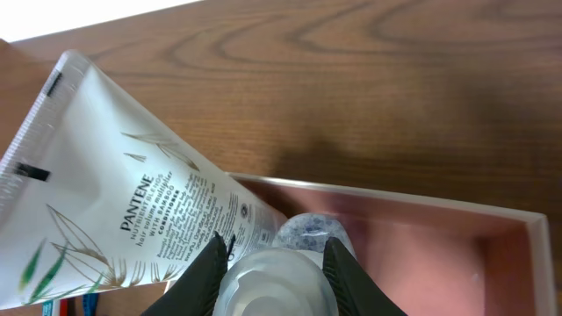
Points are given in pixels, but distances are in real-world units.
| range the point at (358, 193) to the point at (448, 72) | 7 inches |
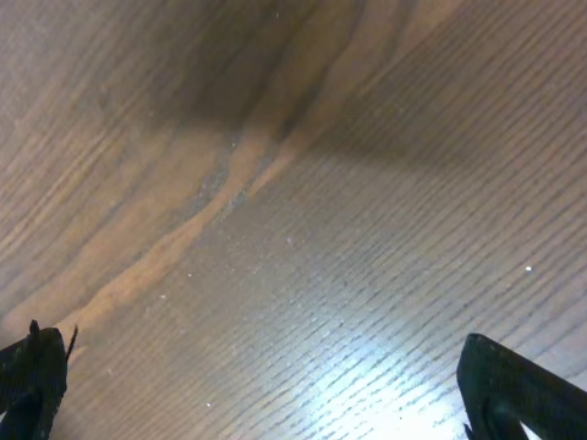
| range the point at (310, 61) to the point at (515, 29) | 4 inches |
